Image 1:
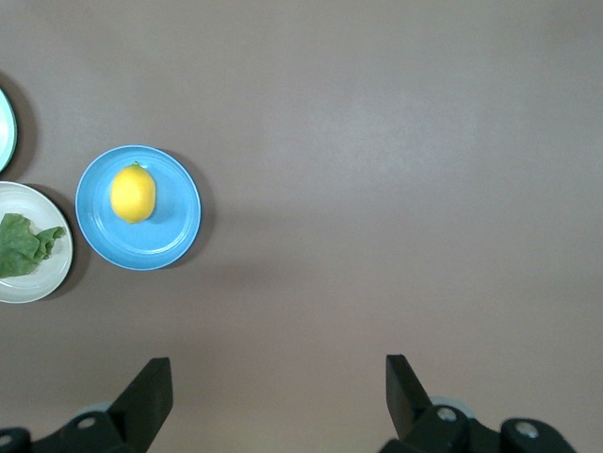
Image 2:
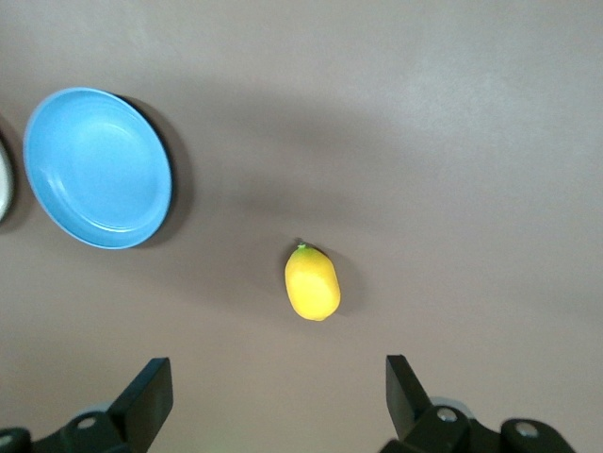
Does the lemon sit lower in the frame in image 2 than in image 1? yes
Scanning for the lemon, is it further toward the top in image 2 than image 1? no
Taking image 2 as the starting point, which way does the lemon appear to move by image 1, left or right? left
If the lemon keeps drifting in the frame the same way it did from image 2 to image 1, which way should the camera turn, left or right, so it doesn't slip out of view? left
